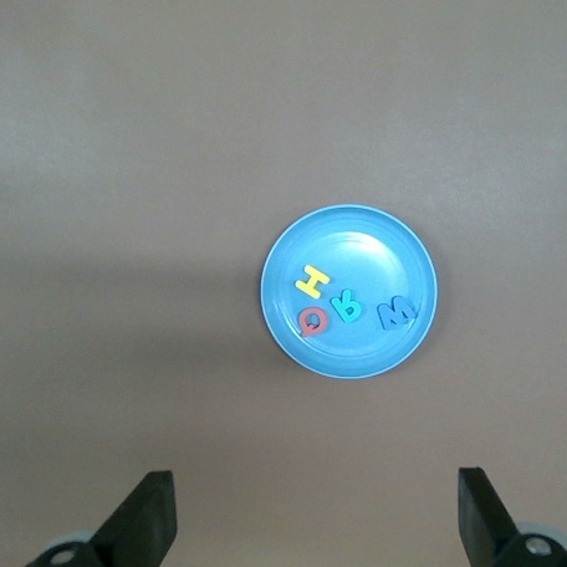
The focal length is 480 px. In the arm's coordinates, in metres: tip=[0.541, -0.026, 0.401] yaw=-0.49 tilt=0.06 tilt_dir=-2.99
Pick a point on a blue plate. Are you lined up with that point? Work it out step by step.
Blue plate: pixel (348, 279)
Where the gripper would land: (353, 299)
Offset right in the picture ≈ -0.006 m
Offset up in the picture ≈ 0.024 m
Picture right, in the arm's axes = (cos(yaw), sin(yaw)) = (cos(-0.49), sin(-0.49)) = (0.882, -0.471)
Picture up, in the arm's axes = (-sin(yaw), cos(yaw)) = (0.471, 0.882)
Move = offset right × picture right + offset up × picture up = -0.006 × (0.882, -0.471) + 0.024 × (0.471, 0.882) = (0.006, 0.024) m
New position = tip + move = (0.541, -0.026) + (0.006, 0.024) = (0.547, -0.002) m
Length of the move = √(0.006² + 0.024²) = 0.025 m
Lined up (within 0.02 m)? 0.025 ≥ 0.02, so no
